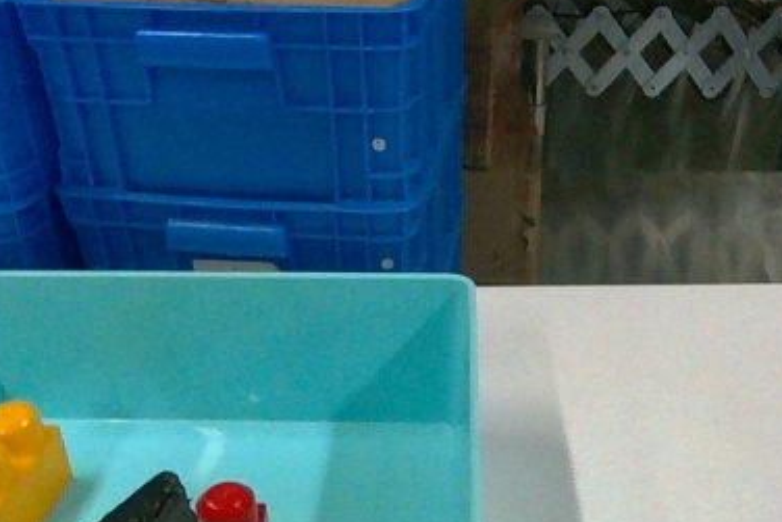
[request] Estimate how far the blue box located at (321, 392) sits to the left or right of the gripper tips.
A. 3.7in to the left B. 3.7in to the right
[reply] A
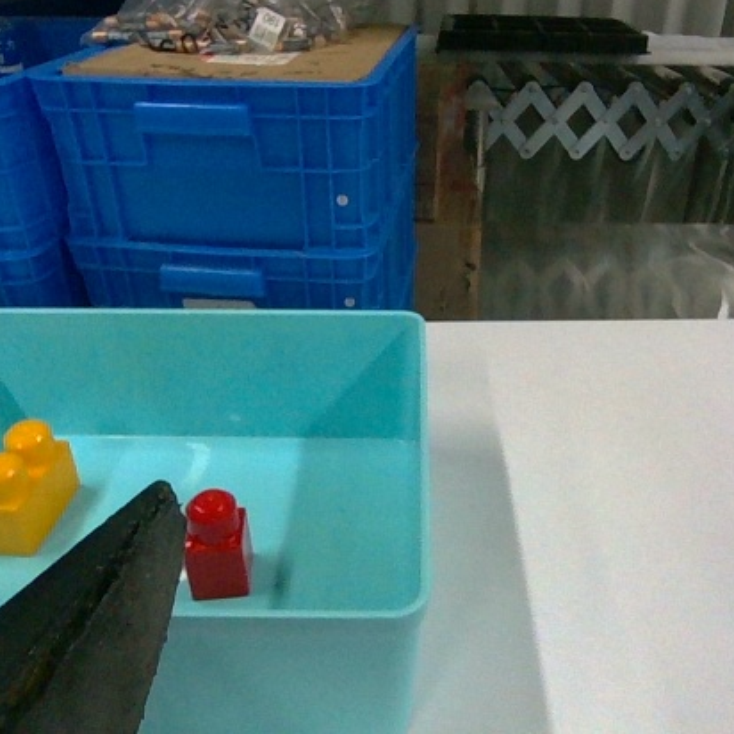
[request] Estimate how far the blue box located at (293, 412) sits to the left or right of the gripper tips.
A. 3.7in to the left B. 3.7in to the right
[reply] A
